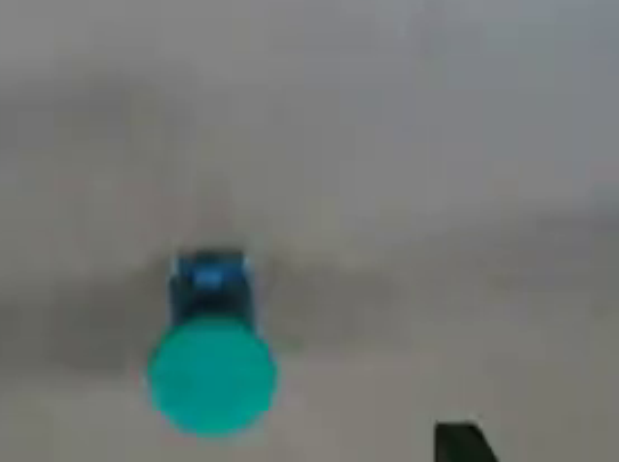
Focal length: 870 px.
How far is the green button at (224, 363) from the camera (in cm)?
26.9
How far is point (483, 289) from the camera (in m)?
0.336
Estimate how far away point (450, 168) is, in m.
0.328
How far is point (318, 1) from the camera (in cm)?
31.7
